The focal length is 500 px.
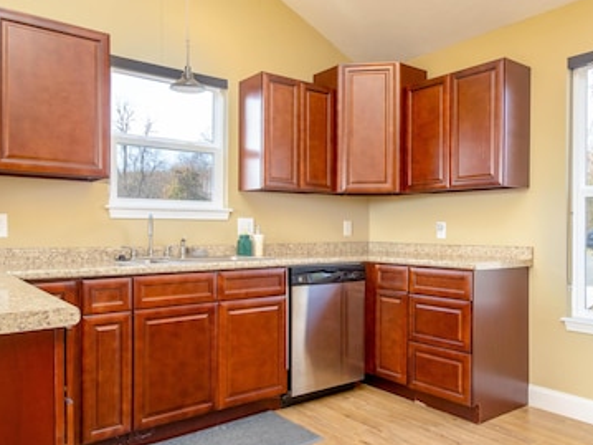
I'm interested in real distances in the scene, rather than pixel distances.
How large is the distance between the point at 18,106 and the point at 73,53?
0.40m

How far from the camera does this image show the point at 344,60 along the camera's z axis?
4.29m

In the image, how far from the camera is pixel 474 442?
2604 mm

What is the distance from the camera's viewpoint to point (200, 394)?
277 cm

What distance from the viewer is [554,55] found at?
3.15m

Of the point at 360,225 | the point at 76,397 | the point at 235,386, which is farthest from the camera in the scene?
the point at 360,225

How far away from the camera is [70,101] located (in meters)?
2.63

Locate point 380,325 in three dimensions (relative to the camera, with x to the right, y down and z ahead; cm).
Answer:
(59, 72, 344)

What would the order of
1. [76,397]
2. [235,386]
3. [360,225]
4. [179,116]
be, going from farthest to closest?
[360,225], [179,116], [235,386], [76,397]

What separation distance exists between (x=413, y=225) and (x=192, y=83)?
2072 mm

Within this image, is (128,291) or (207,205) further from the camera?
(207,205)

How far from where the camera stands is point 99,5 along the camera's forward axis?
3.09 meters

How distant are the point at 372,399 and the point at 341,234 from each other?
140 cm

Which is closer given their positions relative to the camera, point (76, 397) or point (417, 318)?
point (76, 397)

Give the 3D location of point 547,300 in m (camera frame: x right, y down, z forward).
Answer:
(1.62, 0.50, 3.13)

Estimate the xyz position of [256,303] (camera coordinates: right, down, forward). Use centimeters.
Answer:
(-24, 49, 300)

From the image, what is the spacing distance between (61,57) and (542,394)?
11.2ft

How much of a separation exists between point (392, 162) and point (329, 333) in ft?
4.23

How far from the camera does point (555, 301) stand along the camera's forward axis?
308cm

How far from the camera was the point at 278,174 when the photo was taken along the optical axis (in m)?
3.47

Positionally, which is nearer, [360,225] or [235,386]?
[235,386]

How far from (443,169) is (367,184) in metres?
0.55

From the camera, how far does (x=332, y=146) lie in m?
3.72
